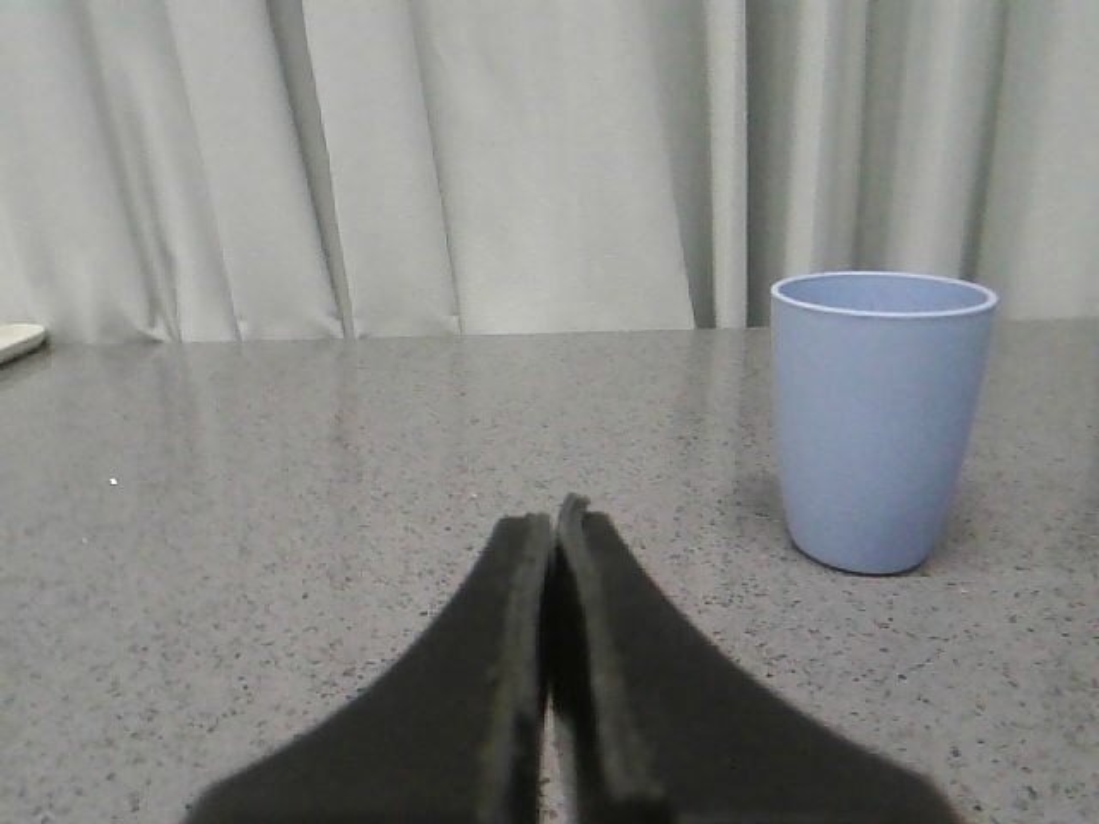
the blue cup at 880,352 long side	12.1 centimetres
